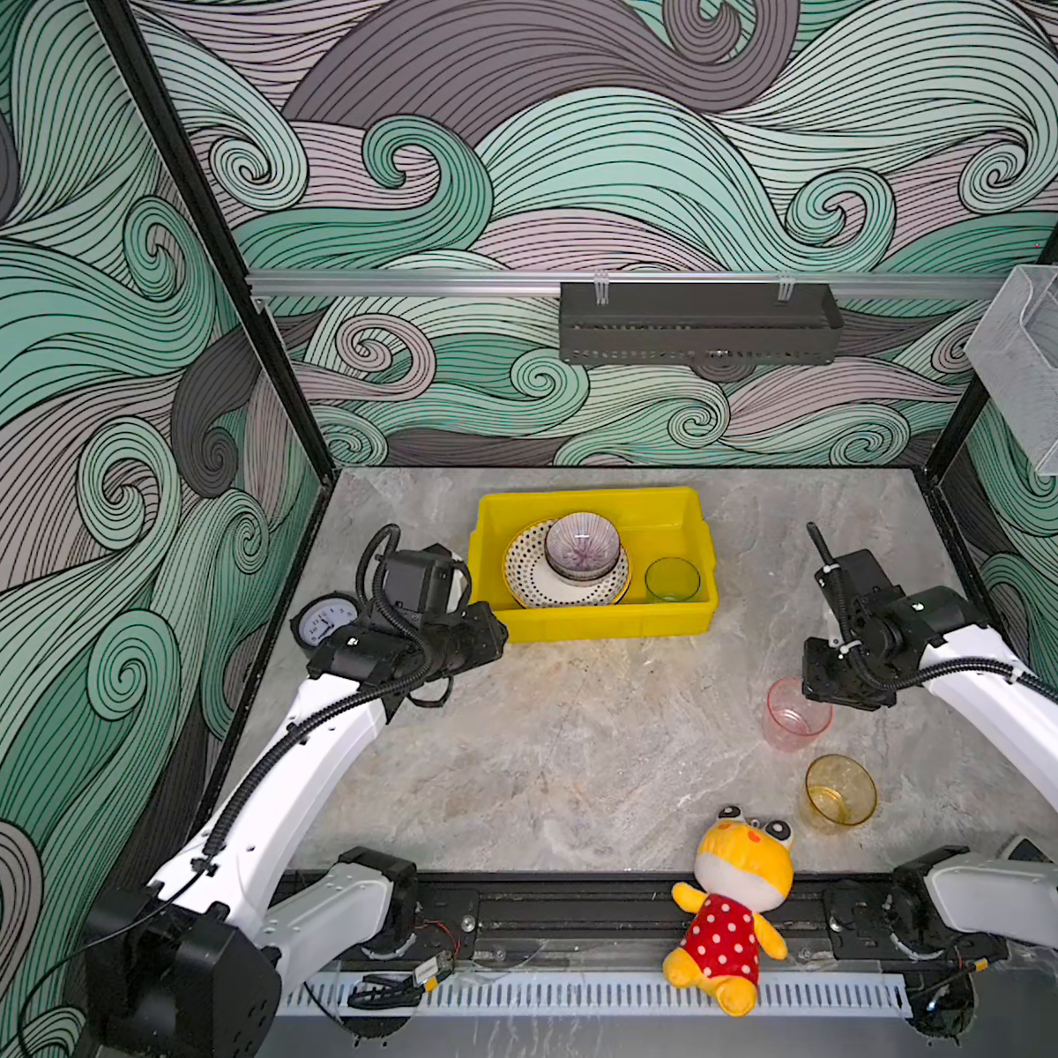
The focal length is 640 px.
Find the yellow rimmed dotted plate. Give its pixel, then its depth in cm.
(529, 578), 102.7 cm
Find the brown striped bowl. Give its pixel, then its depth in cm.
(579, 546), 102.5 cm
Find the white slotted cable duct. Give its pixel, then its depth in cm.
(849, 994), 71.0 cm
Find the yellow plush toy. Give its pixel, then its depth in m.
(744, 870), 0.721 m
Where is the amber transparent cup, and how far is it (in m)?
(840, 797), 0.835 m
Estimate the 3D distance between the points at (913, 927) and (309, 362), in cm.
116.0
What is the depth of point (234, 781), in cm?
85.8
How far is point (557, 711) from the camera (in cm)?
92.6
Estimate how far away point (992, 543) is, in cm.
111.0
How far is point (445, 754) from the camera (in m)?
0.887
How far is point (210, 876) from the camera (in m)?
0.406
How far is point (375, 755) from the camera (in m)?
0.882
